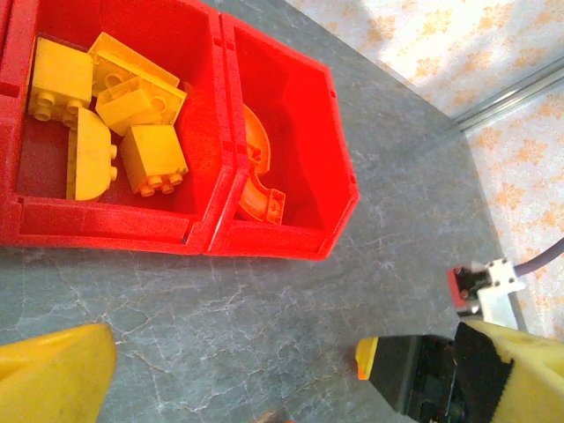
<question>Depth reading at the yellow legos at column 115, row 115 in inches? Round it. Answer in JSON.</question>
<answer>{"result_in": 9}</answer>
<question>The surface at column 355, row 138 vs the surface at column 210, row 55: how much deeper into the scene is the first in inches? Round it. Answer in JSON.</question>
<answer>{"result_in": 9}</answer>
<question>the camera and the surface at column 520, row 144 more than 10 inches apart? Answer in JSON.</question>
<answer>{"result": true}</answer>
<question>What's the camera's distance to the surface at column 467, row 280 in inches? Round it. Answer in JSON.</question>
<answer>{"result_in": 10}</answer>
<question>How far apart are the surface at column 210, row 55 and the yellow legos at column 115, row 115 in real space, point to point in inches? Round it. Answer in JSON.</question>
<answer>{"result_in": 3}</answer>
<question>Between the surface at column 545, row 382 and the surface at column 513, row 110, which is at greater depth? Answer in JSON.</question>
<answer>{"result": "surface at column 513, row 110"}</answer>
<question>Tell me the distance from the viewpoint to the surface at column 557, row 148. (Unit: inches) Round it. Answer in JSON.</question>
<answer>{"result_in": 26}</answer>
